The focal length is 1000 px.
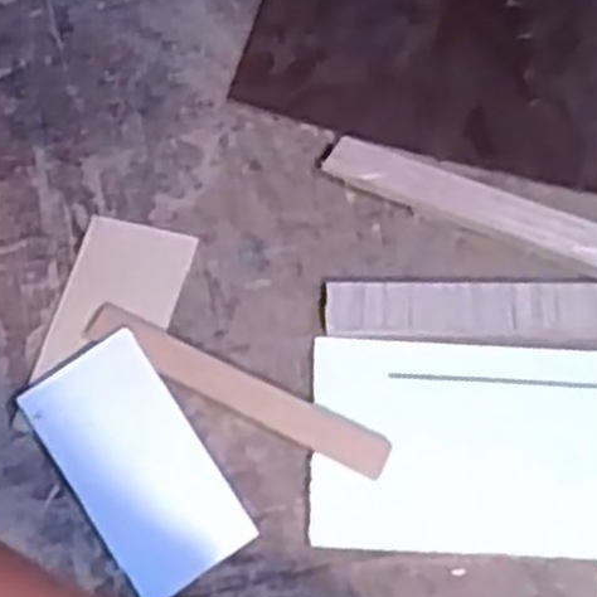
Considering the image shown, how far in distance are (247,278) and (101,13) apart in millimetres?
237

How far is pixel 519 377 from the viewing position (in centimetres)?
59.0

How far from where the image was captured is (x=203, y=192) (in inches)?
25.52

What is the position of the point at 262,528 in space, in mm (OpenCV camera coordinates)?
(-20, 129, 570)

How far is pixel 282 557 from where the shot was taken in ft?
1.845

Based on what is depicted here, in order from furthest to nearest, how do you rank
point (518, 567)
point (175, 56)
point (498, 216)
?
point (175, 56) → point (498, 216) → point (518, 567)

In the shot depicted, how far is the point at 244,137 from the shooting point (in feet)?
2.178

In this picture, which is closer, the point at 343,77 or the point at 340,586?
the point at 340,586

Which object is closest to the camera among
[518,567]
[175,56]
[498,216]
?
[518,567]

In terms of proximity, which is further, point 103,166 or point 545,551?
point 103,166

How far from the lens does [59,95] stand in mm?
680

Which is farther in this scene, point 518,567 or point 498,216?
point 498,216

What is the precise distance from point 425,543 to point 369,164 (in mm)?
235

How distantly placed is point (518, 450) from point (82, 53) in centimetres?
39.8

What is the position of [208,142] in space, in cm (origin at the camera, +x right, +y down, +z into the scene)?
(-6.0, -10.4, 66.4)

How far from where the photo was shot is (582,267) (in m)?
0.603

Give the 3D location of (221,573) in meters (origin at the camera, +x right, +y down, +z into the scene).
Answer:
(-0.043, 0.152, 0.562)

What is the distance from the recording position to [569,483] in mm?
570

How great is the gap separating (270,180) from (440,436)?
0.200 meters

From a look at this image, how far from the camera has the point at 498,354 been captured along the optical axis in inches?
23.33

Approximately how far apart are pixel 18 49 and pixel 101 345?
243 mm

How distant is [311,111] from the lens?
0.668 metres

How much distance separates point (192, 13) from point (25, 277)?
0.222m
